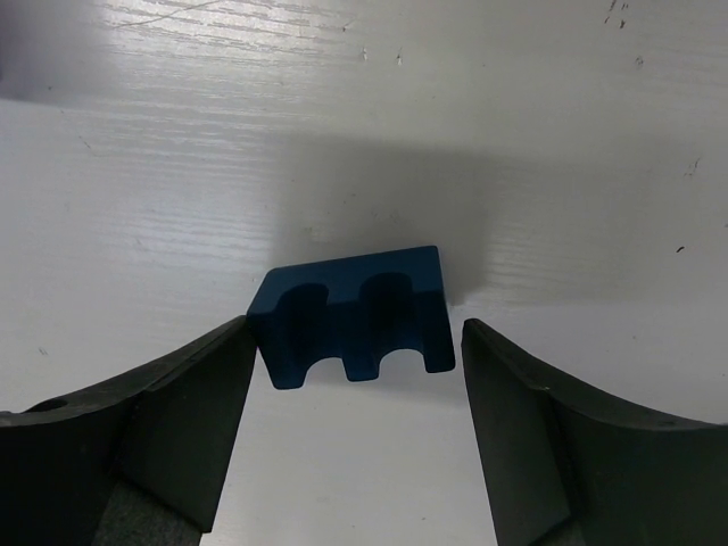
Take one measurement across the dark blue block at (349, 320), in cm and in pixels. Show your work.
Physical span ≈ 5.9 cm
Edges: (252, 335), (446, 307)
Span in pixels = √((446 − 252)² + (335 − 307)²) = 196 px
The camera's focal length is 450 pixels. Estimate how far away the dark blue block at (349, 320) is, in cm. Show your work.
Depth = focal length × physical span ÷ span in pixels = 450 × 5.9 ÷ 196 = 13.5 cm
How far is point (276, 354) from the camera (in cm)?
13.8
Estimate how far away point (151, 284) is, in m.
0.161
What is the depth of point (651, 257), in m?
0.146
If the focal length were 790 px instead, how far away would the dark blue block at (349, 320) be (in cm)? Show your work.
Depth = focal length × physical span ÷ span in pixels = 790 × 5.9 ÷ 196 = 23.8 cm
